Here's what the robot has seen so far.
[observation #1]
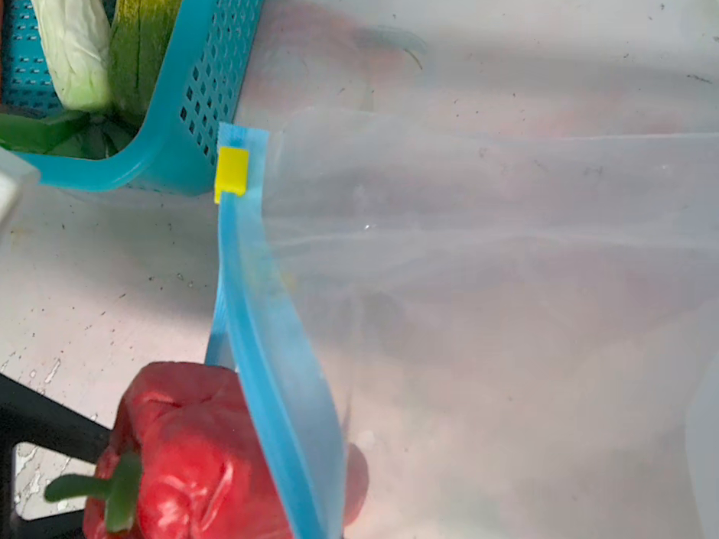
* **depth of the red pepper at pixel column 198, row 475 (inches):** 4.7
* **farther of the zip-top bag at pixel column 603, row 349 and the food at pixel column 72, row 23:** food
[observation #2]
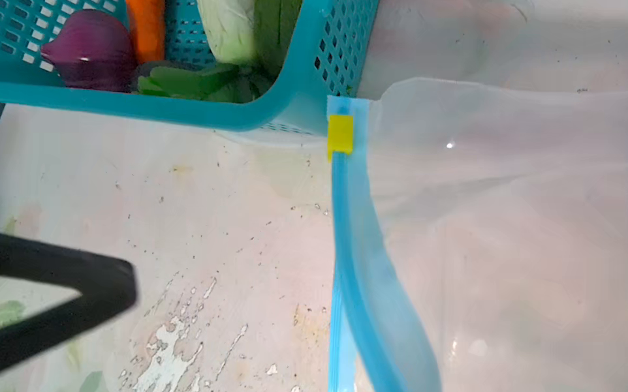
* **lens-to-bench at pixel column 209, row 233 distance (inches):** 15.0
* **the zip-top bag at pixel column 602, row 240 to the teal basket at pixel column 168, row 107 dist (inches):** 9.9
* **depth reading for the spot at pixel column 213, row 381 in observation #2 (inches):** 13.6
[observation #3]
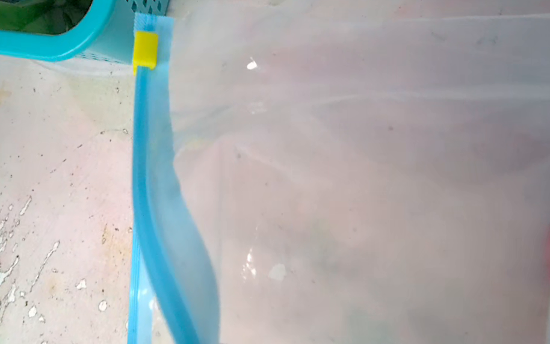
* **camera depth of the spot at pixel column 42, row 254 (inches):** 11.7
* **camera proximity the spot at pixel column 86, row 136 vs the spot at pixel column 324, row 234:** spot at pixel column 324, row 234
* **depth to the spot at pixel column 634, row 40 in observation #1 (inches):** 11.5
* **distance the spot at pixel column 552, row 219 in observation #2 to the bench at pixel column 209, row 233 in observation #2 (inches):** 10.3
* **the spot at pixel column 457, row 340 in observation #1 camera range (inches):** 10.8
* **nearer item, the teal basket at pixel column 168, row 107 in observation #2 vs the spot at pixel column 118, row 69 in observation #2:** teal basket at pixel column 168, row 107 in observation #2
